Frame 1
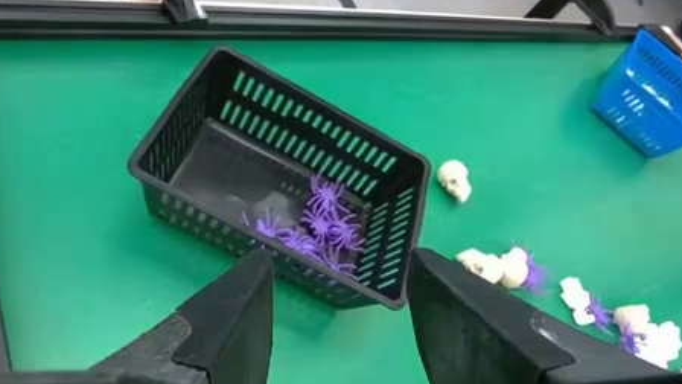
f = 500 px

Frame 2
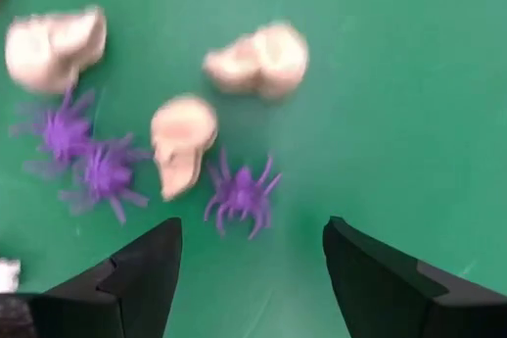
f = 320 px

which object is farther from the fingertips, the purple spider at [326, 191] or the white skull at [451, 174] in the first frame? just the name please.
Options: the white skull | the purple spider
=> the white skull
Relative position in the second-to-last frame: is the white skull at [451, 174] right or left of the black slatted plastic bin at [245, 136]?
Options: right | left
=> right
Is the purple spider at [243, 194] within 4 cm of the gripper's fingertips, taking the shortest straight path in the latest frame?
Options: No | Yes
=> Yes
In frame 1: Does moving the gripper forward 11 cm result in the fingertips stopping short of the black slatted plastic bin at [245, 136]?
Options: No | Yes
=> Yes
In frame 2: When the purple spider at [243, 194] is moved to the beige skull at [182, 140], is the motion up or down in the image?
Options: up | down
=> up
